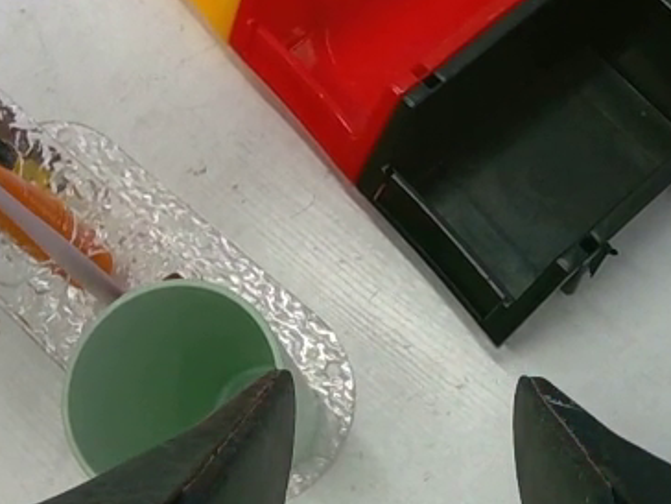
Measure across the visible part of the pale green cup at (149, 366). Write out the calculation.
Physical span ~ 8.2 cm
Edge pixels: (65, 413), (252, 310)
Span in pixels = sqrt((252 - 65)**2 + (413 - 310)**2) = 213 px
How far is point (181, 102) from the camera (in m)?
0.456
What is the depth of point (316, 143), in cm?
41.2
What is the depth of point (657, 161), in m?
0.420
